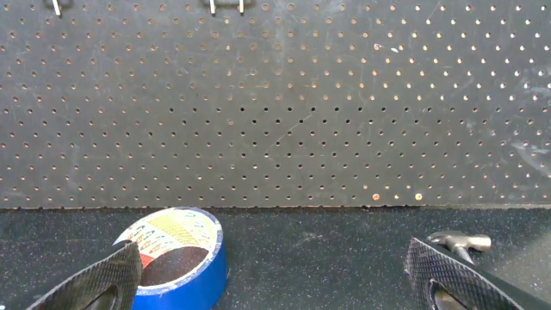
### Which way does the hammer seen at (456, 240) slide in the picture if it's pulled away from the blue tape roll seen at (192, 293), right or left? Return JSON.
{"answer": "right"}

### Suppose the picture is mirrored top-to-bottom. Is the hammer seen at (456, 240) then to the right or left of the blue tape roll seen at (192, 293)? Return JSON.
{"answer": "right"}

